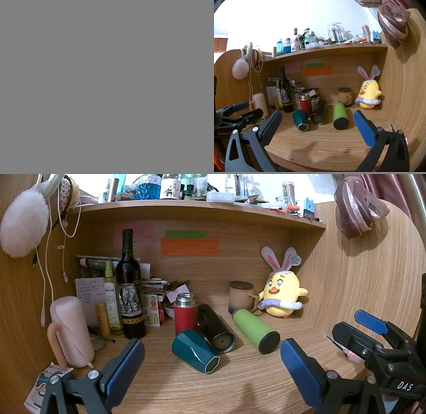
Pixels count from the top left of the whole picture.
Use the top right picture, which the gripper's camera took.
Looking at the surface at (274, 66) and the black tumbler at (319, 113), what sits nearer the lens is the black tumbler at (319, 113).
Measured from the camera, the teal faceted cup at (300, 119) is 328mm away.
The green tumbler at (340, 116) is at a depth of 319mm.
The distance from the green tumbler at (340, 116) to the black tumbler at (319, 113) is 106mm.
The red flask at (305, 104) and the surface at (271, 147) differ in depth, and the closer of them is the surface at (271, 147).
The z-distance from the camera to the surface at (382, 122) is 295mm.
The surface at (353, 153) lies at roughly 188mm from the camera.
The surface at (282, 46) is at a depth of 537mm.
